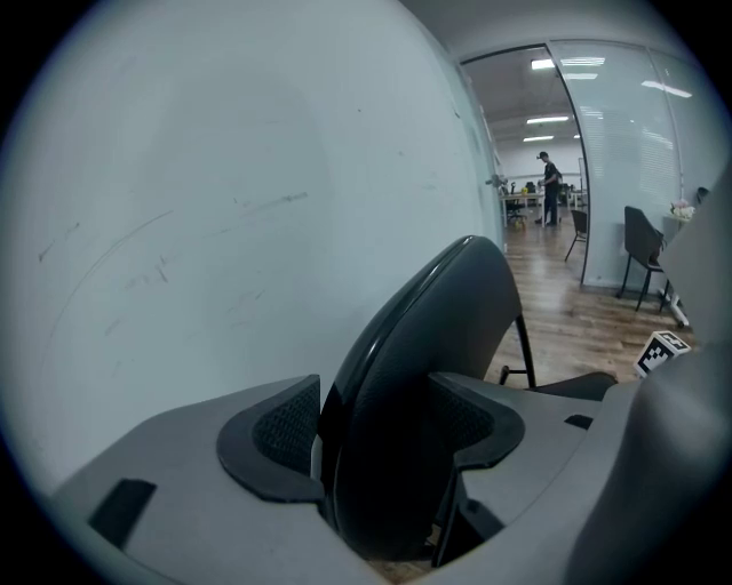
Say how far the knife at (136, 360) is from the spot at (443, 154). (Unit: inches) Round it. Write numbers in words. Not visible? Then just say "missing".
missing
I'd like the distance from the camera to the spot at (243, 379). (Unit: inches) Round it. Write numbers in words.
six inches
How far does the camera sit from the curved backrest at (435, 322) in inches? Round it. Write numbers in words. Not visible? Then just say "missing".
four inches
